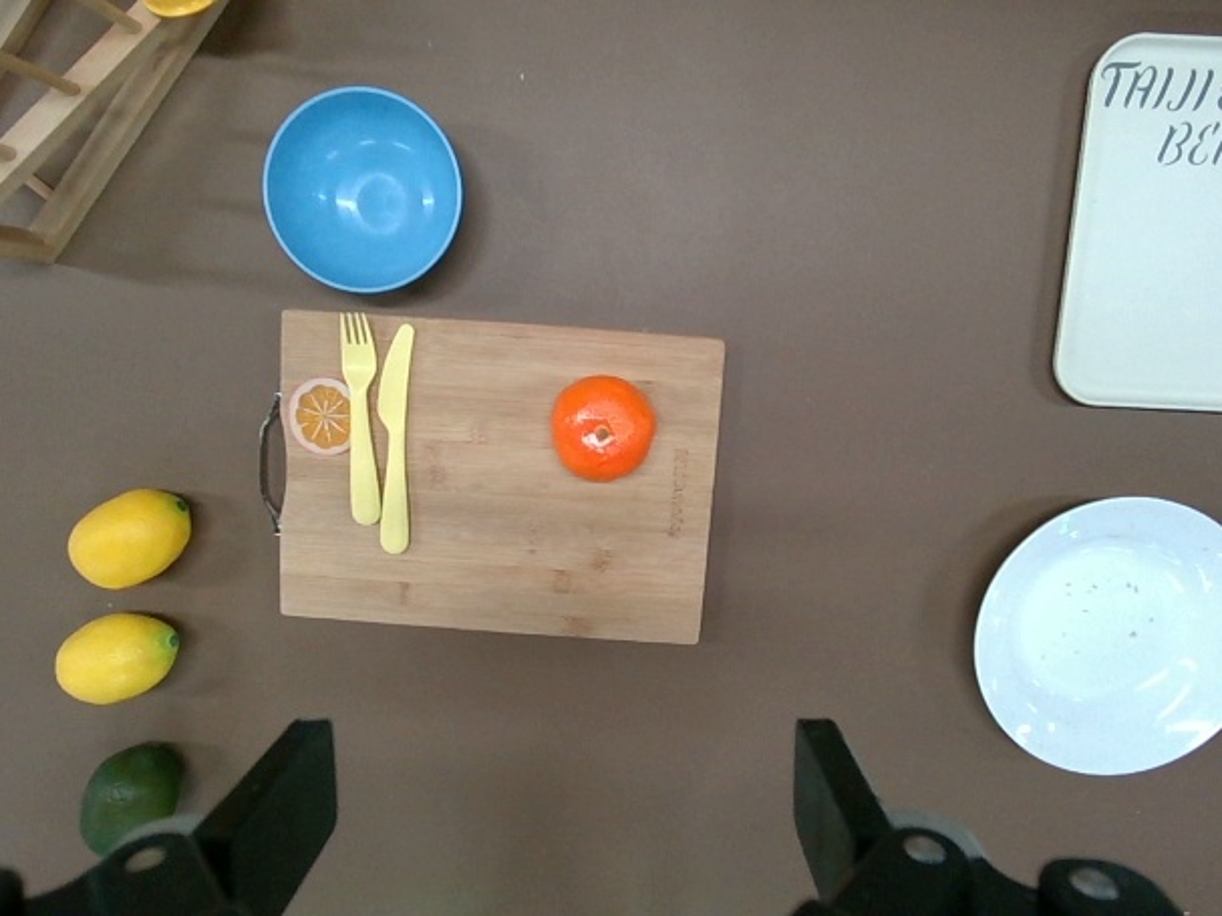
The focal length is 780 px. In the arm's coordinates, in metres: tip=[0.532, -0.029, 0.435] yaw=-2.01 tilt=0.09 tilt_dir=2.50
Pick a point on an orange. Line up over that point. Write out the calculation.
Orange: pixel (604, 427)
Going straight down, the gripper lands at: (611, 435)
Error right in the picture ~ -0.005 m
Error up in the picture ~ 0.005 m
Picture right, in the arm's axes = (cos(yaw), sin(yaw)) = (cos(-2.01), sin(-2.01)) = (-0.425, -0.905)
Picture up, in the arm's axes = (-sin(yaw), cos(yaw)) = (0.905, -0.425)
Move = error right * picture right + error up * picture up = -0.005 * (-0.425, -0.905) + 0.005 * (0.905, -0.425) = (0.007, 0.002) m
Goal = tip + move = (0.532, -0.029) + (0.007, 0.002) = (0.539, -0.027) m
Distance to move = sqrt(0.007**2 + 0.002**2) = 0.007 m
Lined up to begin with (within 0.02 m)? 0.007 < 0.02, so yes
